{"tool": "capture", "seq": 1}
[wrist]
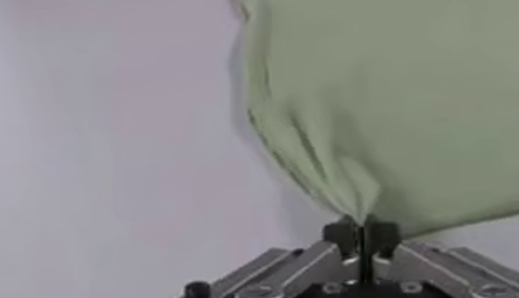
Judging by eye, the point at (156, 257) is 9.9 in from the camera.
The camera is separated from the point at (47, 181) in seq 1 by 12.0 in.
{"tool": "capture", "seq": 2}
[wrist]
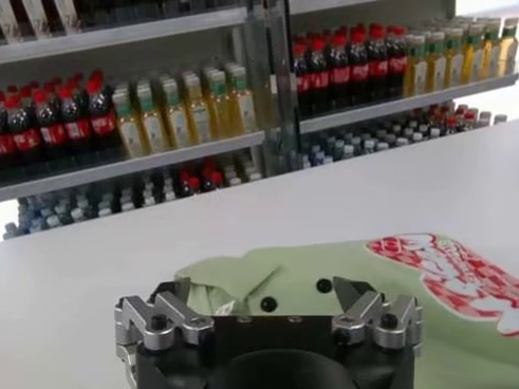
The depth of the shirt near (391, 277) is 11.9 in.
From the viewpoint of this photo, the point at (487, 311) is 10.4 in away.
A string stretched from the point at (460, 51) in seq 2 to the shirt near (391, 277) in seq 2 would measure 48.1 in.
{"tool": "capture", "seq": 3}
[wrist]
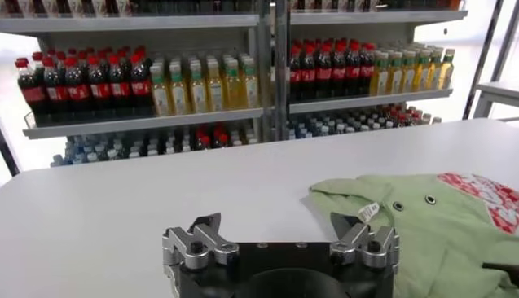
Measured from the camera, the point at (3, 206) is 16.8 in away.
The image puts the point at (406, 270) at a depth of 10.9 in.
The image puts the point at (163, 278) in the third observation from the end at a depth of 9.5 in.
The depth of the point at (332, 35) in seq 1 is 15.0 in.
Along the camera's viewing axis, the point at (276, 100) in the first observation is 12.8 in out.
